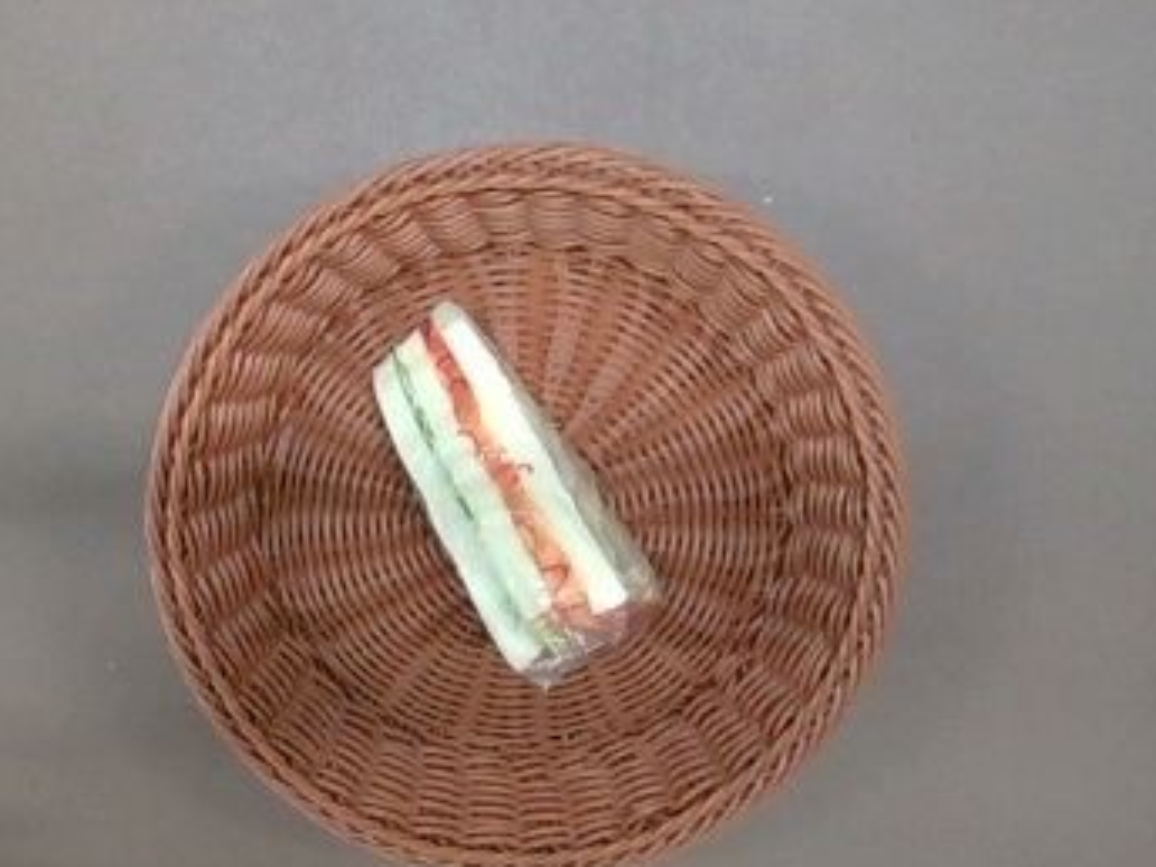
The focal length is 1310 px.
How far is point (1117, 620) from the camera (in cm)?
56.1
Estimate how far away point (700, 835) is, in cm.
53.2
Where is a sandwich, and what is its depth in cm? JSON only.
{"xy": [515, 492], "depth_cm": 45.8}
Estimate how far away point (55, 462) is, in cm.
56.4
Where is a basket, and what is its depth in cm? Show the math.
Pixel: (263, 623)
Opposite edges: (146, 512), (905, 512)
Apparent span = 905 - 146 = 759 px
True span ≈ 29.3 cm
Distance = focal length × true span / apparent span = 1310 × 29.3 / 759 = 50.6 cm
